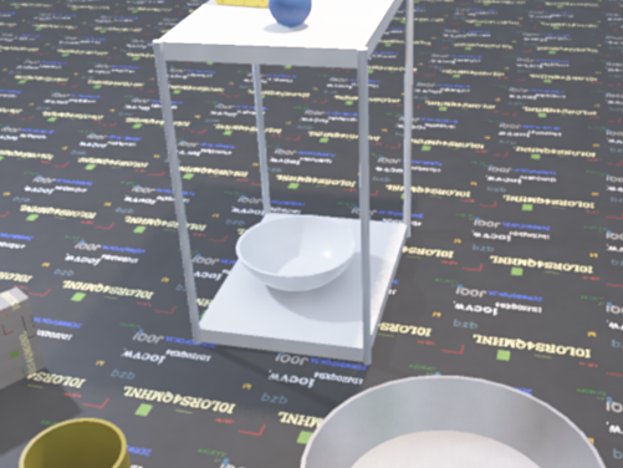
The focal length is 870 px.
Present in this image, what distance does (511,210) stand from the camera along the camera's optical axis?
1145 mm

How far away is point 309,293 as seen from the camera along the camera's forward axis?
3.174 ft

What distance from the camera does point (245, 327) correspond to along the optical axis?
0.92m

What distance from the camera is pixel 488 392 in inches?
30.69

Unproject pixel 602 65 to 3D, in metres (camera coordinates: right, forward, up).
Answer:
(0.535, 1.609, 0.310)

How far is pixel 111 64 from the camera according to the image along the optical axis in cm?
174.1

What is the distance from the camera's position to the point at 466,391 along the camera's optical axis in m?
0.79

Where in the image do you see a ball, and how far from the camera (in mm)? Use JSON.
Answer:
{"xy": [290, 4], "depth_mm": 757}

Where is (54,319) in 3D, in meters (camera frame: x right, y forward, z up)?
(-0.287, 0.975, -0.095)

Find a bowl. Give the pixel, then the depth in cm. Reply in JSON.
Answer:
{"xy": [296, 252], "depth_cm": 103.0}

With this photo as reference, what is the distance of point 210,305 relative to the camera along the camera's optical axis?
95.5 centimetres

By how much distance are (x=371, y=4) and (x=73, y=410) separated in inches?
19.00

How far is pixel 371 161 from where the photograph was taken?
1296 millimetres
